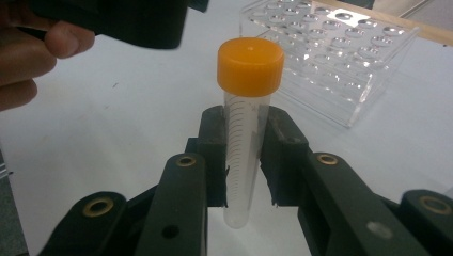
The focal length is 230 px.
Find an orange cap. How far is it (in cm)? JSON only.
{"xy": [250, 59], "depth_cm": 6.6}
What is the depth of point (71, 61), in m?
0.33
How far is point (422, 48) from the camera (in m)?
0.31
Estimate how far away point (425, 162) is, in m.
0.20
